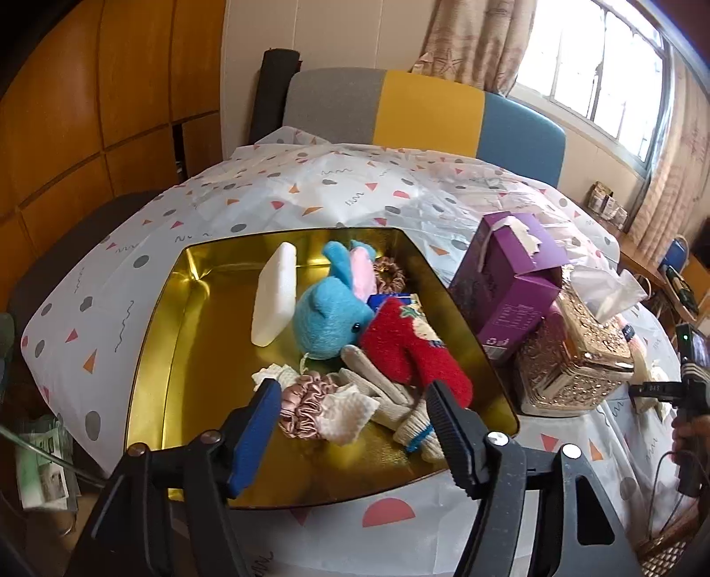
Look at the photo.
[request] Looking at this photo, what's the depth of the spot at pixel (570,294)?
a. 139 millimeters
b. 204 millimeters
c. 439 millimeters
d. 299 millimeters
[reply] b
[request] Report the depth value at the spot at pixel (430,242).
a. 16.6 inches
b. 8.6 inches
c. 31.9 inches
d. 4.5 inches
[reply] a
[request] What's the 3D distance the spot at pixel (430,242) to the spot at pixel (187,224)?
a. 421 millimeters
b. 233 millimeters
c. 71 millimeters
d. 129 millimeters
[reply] a
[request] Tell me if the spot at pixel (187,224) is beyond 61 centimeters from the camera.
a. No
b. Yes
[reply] a
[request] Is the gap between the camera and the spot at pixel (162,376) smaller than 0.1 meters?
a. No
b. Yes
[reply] a
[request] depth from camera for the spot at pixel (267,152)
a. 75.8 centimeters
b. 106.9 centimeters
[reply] a
